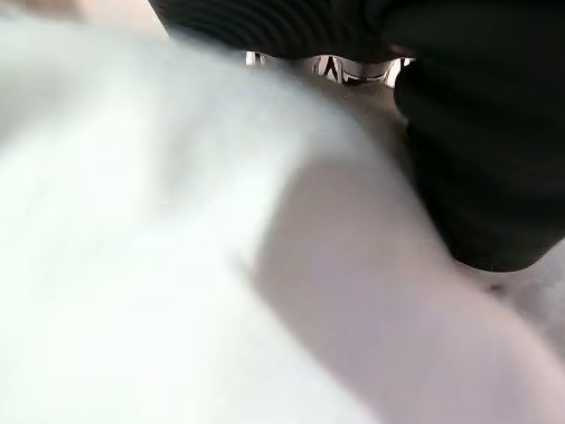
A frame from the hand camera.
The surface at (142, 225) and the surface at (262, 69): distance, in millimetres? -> Approximately 55 mm.
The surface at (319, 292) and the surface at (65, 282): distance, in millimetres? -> Approximately 58 mm.
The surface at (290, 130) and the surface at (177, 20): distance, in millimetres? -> Approximately 46 mm.
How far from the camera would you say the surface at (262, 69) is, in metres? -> Approximately 0.11 m.
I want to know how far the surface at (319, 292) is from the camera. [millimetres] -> Approximately 84 mm.
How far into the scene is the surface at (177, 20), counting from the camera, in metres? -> Approximately 0.11 m.
